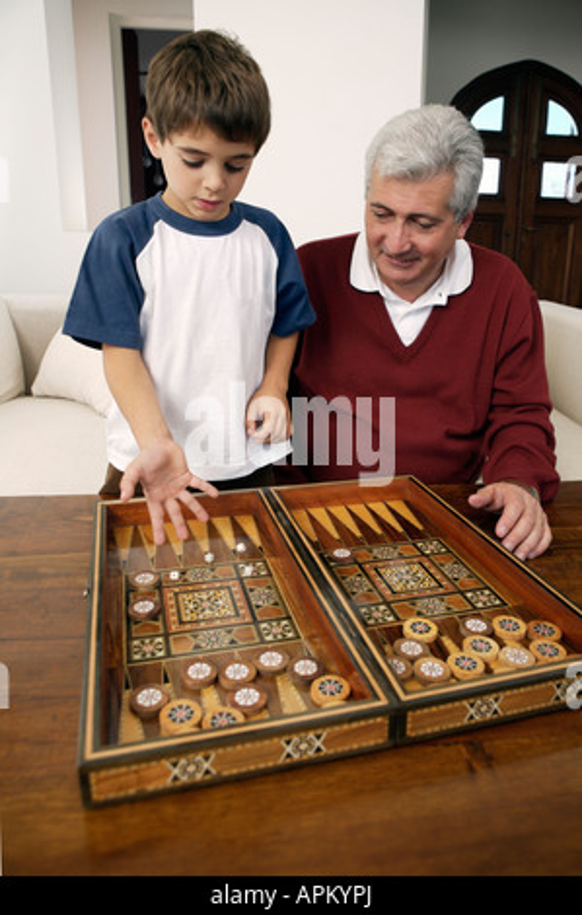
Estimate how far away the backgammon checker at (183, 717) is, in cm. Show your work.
Opposite edges: (158, 717), (202, 717)
Real size ≈ 4.9 cm
Apparent size = 202 − 158 = 44 px
Focal length ≈ 690 px
Depth = focal length × real size ÷ apparent size = 690 × 4.9 ÷ 44 = 76.8 cm
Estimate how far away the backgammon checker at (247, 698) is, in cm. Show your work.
Opposite edges: (231, 699), (267, 699)
Real size ≈ 4.2 cm
Apparent size = 267 − 231 = 36 px
Depth = focal length × real size ÷ apparent size = 690 × 4.2 ÷ 36 = 80.5 cm
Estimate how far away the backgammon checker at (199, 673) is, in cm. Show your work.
Opposite edges: (182, 675), (217, 675)
Real size ≈ 4.3 cm
Apparent size = 217 − 182 = 35 px
Depth = focal length × real size ÷ apparent size = 690 × 4.3 ÷ 35 = 84.8 cm
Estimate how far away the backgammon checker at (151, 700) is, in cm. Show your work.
Opposite edges: (129, 699), (168, 699)
Real size ≈ 4.5 cm
Apparent size = 168 − 129 = 39 px
Depth = focal length × real size ÷ apparent size = 690 × 4.5 ÷ 39 = 79.6 cm
